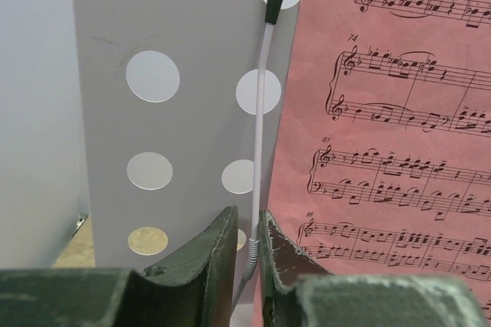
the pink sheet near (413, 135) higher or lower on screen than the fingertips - higher
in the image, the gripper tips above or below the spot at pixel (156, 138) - below
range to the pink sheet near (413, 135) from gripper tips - 9.1 cm
